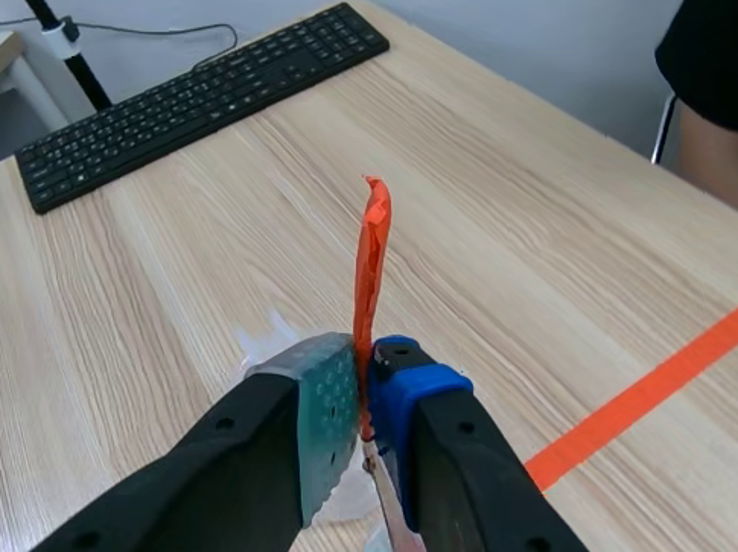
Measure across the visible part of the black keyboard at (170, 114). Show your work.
True span ≈ 41.8 cm
Endpoints: (25, 183), (366, 22)
Span in pixels = sqrt((366 - 25)^2 + (183 - 22)^2) = 377 px
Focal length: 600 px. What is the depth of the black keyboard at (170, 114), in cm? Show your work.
Depth = focal length * true span / span in pixels = 600 * 41.8 / 377 = 66.5 cm
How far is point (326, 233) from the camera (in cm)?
51.6
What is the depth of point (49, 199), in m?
0.599
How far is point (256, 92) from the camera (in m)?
0.651
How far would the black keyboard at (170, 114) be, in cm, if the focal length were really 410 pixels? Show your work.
Depth = focal length * true span / span in pixels = 410 * 41.8 / 377 = 45.5 cm
